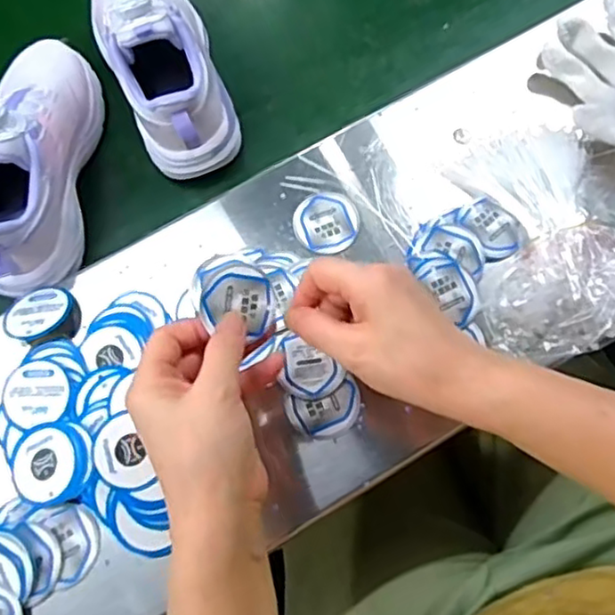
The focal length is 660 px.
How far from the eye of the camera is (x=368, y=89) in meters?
0.548

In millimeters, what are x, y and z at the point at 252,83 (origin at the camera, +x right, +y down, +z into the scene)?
(-48, -196, 556)

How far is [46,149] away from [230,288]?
0.188 metres

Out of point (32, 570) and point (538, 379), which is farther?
point (32, 570)

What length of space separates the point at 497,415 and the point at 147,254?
0.282 metres

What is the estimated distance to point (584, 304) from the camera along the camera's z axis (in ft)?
1.437

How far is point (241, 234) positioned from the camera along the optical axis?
0.495m

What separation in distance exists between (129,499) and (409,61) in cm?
40.6

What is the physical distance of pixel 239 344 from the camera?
376 millimetres

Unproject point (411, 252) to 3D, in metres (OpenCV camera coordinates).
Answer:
(0.074, -0.040, 0.466)

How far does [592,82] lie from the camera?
491 mm

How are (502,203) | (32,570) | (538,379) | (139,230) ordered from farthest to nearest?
1. (139,230)
2. (502,203)
3. (32,570)
4. (538,379)

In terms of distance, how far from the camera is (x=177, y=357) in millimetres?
379

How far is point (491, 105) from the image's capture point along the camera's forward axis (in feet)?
1.693

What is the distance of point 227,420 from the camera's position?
34.0 cm

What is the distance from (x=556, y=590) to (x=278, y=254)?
29.6cm

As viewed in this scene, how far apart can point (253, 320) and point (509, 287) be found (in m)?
0.177

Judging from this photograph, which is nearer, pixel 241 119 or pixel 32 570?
pixel 32 570

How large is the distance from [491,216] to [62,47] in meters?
0.380

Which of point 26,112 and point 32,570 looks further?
point 26,112

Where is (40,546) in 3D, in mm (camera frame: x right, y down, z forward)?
(-165, 145, 431)

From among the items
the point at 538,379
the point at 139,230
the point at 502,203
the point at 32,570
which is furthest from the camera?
the point at 139,230

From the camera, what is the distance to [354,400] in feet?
1.470
